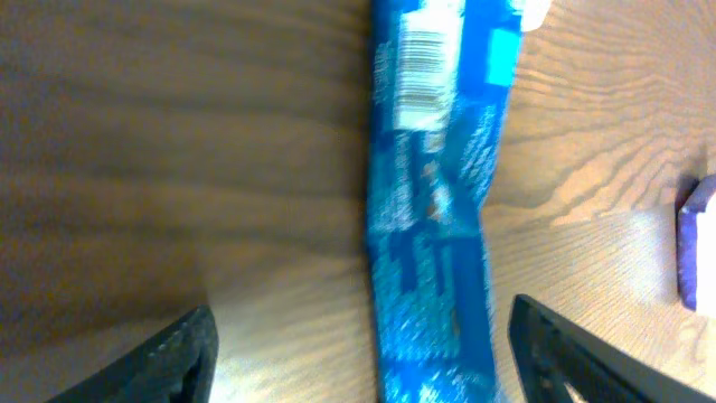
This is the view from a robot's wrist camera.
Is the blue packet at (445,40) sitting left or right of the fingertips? I'm going with right.
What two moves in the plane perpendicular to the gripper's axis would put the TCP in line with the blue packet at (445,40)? You'd move 0.031 meters right and 0.069 meters up.
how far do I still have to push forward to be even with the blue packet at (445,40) Looks like 0.065 meters.
